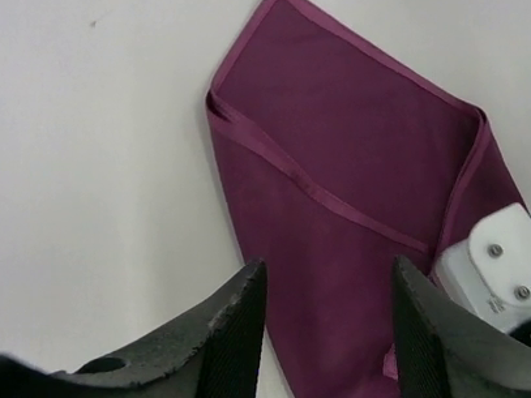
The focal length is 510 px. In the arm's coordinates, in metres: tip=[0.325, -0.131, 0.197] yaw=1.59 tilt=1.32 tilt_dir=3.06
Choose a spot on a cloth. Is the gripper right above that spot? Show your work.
Cloth: at (355, 166)
Spot straight below the gripper: (216, 352)
Gap right in the picture ≈ 0.092 m
Gap up in the picture ≈ 0.140 m
Picture right, in the arm's axes = (cos(yaw), sin(yaw)) = (cos(1.59), sin(1.59)) = (-0.019, 1.000)
Picture up, in the arm's axes = (-sin(yaw), cos(yaw)) = (-1.000, -0.019)
Move = gap right × picture right + gap up × picture up = 0.092 × (-0.019, 1.000) + 0.140 × (-1.000, -0.019) = (-0.142, 0.089) m
Target = tip + move = (0.325, -0.131) + (-0.142, 0.089) = (0.183, -0.042) m
Length of the move = √((-0.142)² + 0.089²) = 0.168 m
Lined up (within 0.02 m)? 0.168 ≥ 0.02, so no
